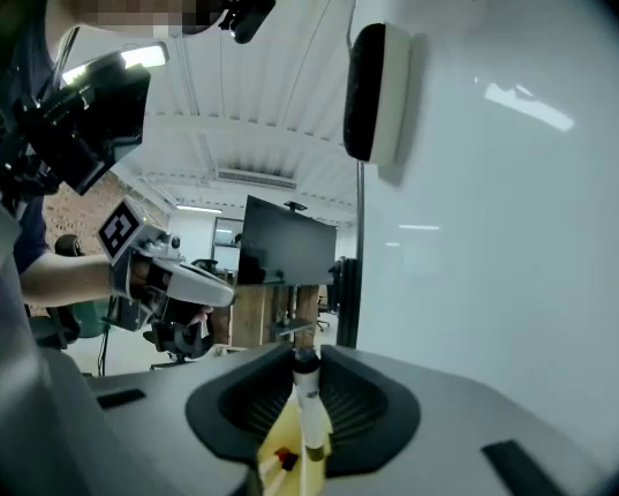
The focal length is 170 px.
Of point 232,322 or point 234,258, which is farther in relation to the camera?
point 234,258

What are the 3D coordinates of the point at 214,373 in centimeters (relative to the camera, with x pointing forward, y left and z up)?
(5.9, 4.1, -5.4)

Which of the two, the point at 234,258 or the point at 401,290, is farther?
the point at 234,258

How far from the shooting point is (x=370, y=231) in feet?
0.545

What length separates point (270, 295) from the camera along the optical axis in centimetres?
191.8

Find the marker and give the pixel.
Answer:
[311,419]

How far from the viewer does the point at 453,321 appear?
0.061 metres

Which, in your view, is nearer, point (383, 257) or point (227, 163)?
point (383, 257)

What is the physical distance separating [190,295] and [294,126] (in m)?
2.451

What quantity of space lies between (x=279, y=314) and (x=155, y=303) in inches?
63.06

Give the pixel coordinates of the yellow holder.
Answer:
[282, 486]

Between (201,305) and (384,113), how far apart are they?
0.282m

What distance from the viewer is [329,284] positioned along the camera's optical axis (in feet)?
6.688

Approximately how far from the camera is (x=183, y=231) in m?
3.818

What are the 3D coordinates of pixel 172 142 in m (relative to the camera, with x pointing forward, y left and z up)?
(2.065, 2.140, 1.676)

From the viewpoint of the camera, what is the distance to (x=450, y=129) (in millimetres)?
65

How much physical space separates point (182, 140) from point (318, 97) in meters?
2.096

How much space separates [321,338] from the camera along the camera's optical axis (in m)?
2.779

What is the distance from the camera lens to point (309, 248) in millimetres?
1799
